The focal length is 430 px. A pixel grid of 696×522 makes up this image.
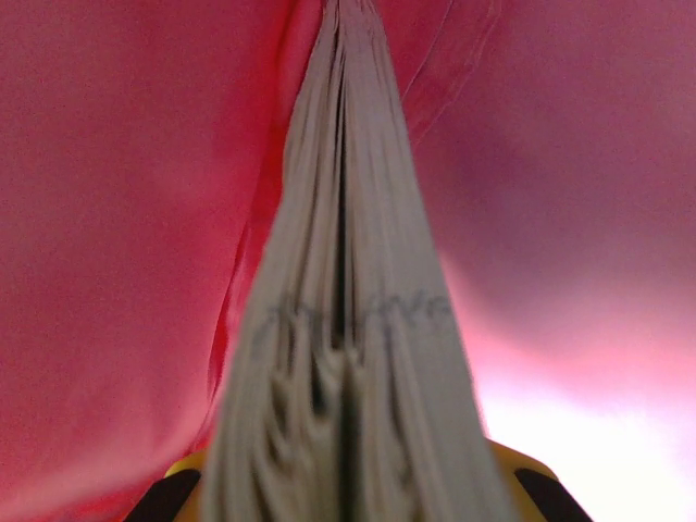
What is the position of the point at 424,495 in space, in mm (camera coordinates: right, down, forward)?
(10, 32, 58)

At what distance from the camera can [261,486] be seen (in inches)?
2.36

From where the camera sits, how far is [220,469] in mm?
64

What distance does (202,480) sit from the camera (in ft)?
0.20

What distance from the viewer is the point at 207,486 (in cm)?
5.9

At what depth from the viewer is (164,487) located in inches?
2.32

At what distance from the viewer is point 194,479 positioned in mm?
61

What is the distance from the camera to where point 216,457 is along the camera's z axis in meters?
0.07

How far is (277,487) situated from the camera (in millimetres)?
59

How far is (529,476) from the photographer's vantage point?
0.06m
